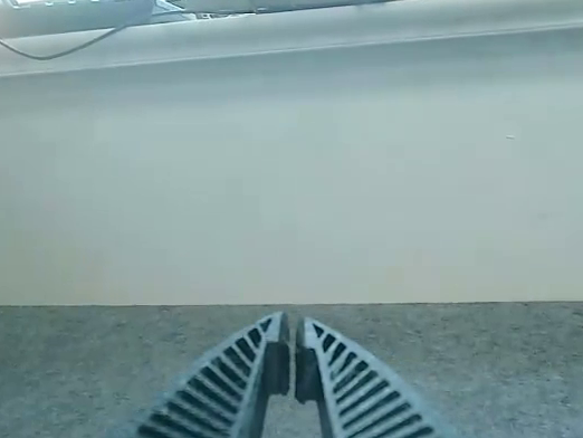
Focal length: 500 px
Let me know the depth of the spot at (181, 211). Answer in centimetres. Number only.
50.0
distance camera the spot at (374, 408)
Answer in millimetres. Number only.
92
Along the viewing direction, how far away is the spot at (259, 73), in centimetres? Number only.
43.5
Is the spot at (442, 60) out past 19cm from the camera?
yes
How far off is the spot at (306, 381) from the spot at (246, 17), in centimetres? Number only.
35.1
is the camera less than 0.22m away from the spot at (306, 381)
yes
